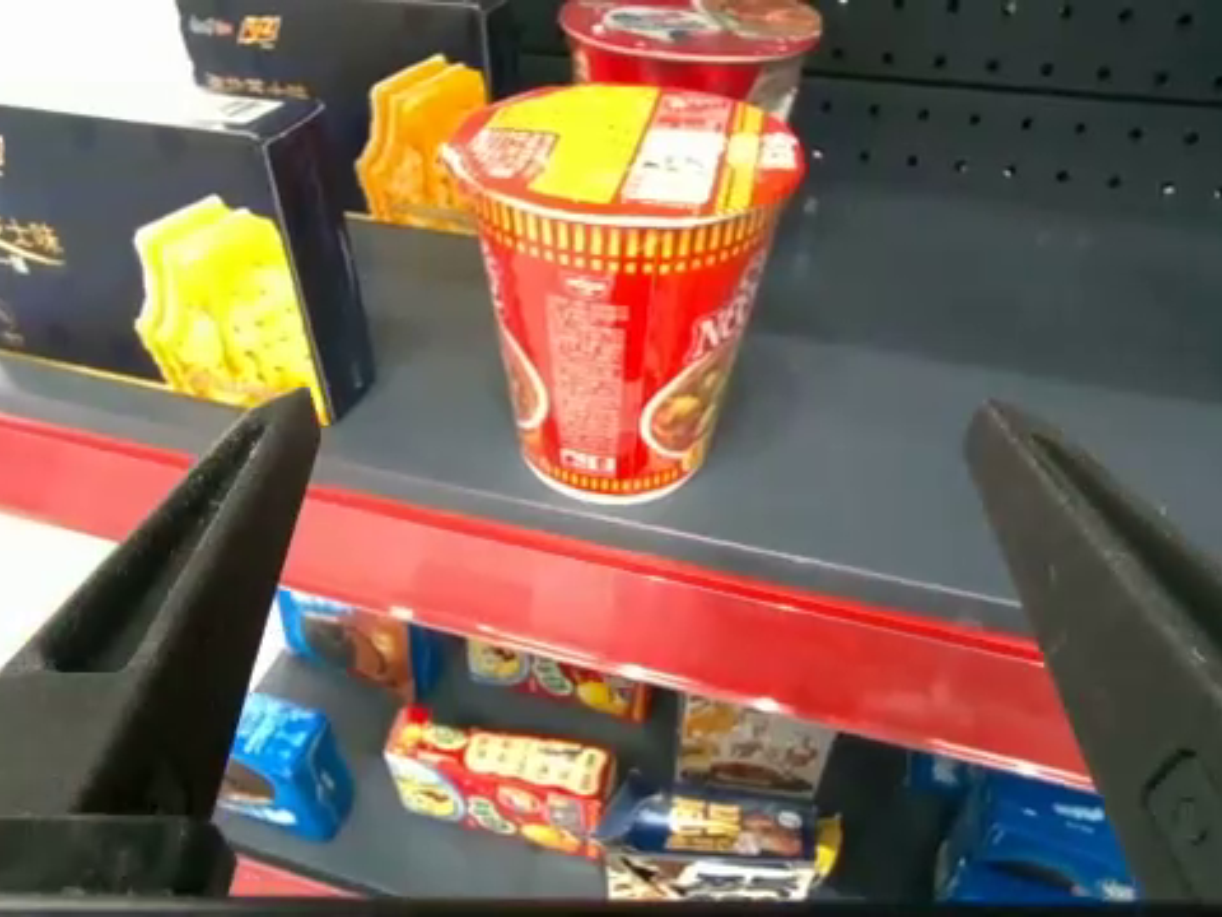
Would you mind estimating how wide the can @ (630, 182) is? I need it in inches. 3.0 inches
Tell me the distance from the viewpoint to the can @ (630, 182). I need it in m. 0.210 metres
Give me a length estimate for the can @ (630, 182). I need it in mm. 121 millimetres
